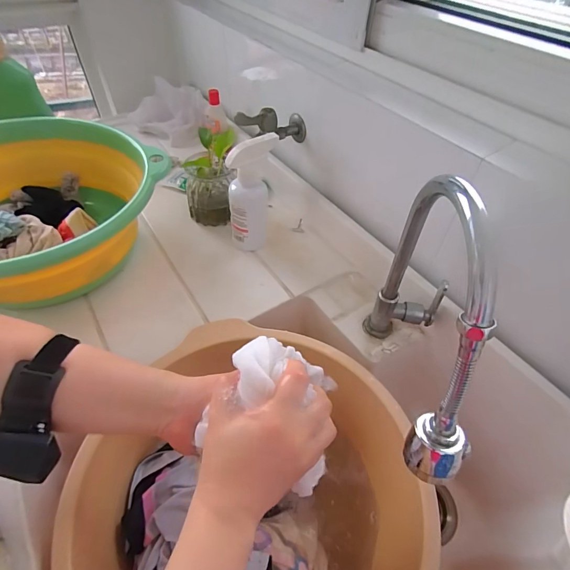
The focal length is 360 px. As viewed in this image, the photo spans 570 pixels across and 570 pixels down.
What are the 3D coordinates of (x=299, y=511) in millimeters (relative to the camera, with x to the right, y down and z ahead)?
(19, 304, 480)

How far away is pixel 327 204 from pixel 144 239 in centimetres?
33.4

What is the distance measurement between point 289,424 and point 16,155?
2.295 feet

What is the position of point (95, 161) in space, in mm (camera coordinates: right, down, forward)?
(-341, -223, 642)

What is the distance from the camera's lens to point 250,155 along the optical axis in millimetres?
517

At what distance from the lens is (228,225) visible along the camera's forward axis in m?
0.673

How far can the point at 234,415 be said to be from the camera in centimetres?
28.3

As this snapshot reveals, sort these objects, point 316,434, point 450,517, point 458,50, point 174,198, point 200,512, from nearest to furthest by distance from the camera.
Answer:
point 200,512 → point 316,434 → point 458,50 → point 450,517 → point 174,198

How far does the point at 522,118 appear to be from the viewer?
41.2 cm

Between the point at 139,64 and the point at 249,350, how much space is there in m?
1.042

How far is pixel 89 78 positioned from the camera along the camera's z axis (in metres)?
1.066

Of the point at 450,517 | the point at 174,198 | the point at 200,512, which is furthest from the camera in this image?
the point at 174,198

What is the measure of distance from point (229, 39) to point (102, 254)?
54.4 cm

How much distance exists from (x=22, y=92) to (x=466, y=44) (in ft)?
2.555

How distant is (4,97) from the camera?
0.697 m

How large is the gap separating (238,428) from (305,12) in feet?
2.255

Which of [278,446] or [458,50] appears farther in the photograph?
[458,50]

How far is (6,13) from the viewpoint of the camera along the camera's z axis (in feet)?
3.016

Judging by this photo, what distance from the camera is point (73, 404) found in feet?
0.989

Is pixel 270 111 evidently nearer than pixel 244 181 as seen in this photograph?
No

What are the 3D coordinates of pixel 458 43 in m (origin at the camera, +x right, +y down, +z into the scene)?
(0.213, -0.297, 0.439)

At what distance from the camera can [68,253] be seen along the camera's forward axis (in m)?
0.429

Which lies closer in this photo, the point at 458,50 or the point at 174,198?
the point at 458,50
